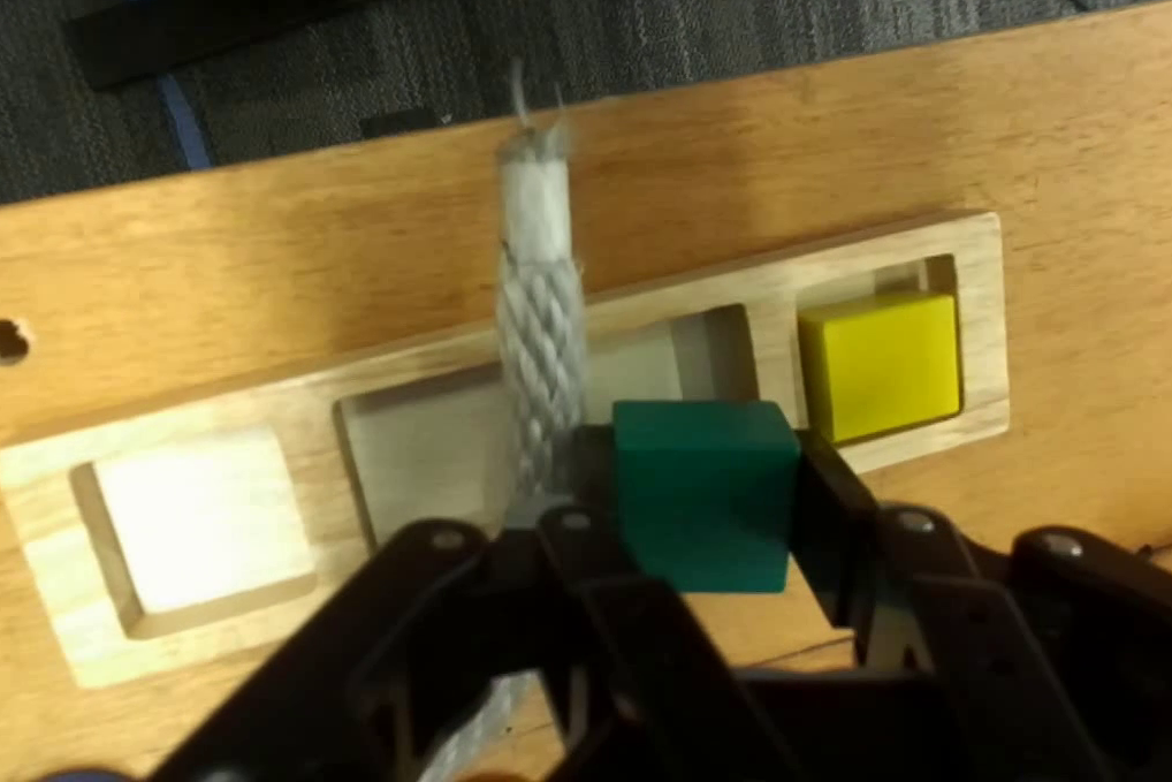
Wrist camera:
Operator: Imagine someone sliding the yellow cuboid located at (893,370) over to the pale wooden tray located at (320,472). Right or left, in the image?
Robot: left
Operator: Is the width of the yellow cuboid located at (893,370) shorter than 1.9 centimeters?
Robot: no
